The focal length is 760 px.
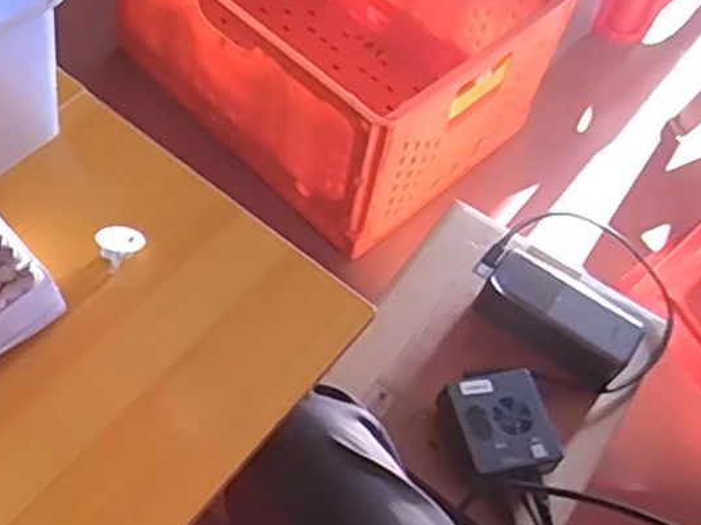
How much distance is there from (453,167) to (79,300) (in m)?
0.717

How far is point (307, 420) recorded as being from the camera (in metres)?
0.493

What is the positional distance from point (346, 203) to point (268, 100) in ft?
0.557

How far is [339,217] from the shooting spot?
3.470ft

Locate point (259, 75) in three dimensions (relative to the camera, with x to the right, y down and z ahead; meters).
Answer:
(-0.118, -0.244, 0.975)

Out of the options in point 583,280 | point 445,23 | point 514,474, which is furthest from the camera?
point 445,23

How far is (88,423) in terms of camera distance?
0.473 meters

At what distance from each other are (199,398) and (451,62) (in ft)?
2.891

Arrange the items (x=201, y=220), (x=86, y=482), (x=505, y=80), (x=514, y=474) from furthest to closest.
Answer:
1. (x=505, y=80)
2. (x=514, y=474)
3. (x=201, y=220)
4. (x=86, y=482)

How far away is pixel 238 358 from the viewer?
0.499m

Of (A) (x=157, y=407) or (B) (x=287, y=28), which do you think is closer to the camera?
(A) (x=157, y=407)

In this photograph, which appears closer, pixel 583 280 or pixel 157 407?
pixel 157 407

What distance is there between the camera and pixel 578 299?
69.1 cm

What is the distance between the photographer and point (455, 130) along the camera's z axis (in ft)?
3.452

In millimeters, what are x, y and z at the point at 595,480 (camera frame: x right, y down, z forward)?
(277, 250, 976)

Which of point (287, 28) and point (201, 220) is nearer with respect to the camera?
point (201, 220)

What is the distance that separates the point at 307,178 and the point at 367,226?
0.106m

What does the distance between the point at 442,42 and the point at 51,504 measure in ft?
3.135

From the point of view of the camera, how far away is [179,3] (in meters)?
1.004

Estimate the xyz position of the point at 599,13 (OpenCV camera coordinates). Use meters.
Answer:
(0.415, -0.423, 1.338)

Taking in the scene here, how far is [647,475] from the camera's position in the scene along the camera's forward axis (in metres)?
0.985

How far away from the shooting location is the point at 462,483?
657mm

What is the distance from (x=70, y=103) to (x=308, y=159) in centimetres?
46.0
